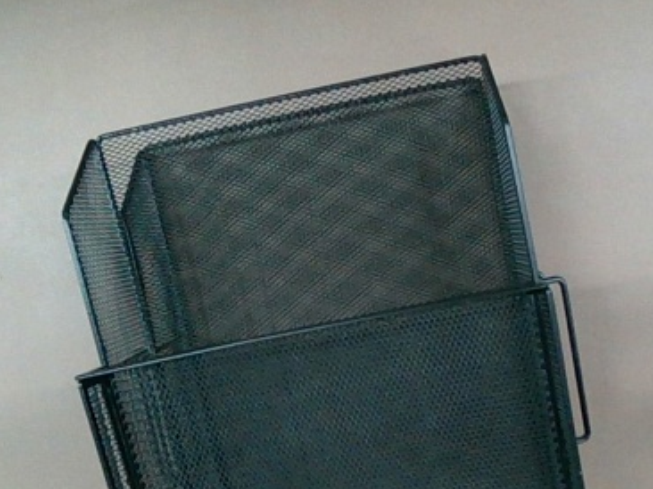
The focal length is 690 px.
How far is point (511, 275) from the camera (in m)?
0.491
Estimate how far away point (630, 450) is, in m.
0.506
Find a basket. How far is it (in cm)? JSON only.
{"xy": [327, 400], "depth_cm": 50.5}
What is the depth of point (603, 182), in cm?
48.2
